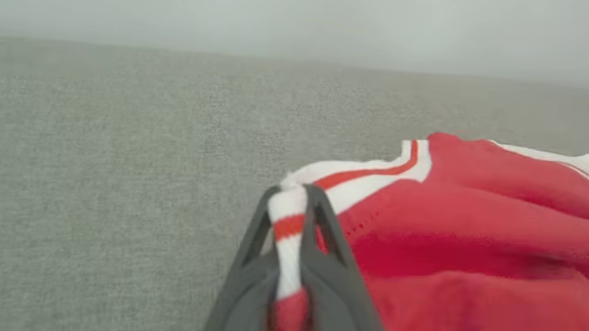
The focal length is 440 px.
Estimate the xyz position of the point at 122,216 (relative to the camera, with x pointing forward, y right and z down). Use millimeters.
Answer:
(208, -84, 25)

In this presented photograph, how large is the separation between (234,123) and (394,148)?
0.110 m

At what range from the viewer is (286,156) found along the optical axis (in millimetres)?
268

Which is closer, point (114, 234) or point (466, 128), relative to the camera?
point (114, 234)

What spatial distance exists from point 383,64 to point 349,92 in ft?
0.787

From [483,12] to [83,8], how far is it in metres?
0.465

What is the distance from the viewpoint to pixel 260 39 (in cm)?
51.1

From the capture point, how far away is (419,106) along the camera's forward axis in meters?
0.358

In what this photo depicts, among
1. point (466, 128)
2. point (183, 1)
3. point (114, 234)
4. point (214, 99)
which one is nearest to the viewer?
point (114, 234)

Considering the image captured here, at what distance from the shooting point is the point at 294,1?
0.490 metres

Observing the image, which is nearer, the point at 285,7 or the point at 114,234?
the point at 114,234

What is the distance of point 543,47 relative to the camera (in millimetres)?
599

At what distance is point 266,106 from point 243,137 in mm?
43

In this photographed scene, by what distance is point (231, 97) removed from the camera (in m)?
0.307

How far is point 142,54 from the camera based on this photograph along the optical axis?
332mm

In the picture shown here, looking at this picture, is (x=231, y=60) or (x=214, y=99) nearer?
(x=214, y=99)

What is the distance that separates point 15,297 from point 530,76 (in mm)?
667

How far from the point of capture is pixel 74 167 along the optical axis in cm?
22.4

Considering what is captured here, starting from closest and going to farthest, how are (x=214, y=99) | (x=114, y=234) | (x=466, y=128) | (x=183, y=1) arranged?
(x=114, y=234) → (x=214, y=99) → (x=466, y=128) → (x=183, y=1)

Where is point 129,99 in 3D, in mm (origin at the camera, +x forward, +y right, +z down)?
(278, -107, -42)

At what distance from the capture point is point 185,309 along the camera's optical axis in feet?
0.592

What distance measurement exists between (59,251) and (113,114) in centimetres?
10.3

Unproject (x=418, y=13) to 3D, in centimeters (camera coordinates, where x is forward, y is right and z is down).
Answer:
(53.0, 14.9, -18.2)
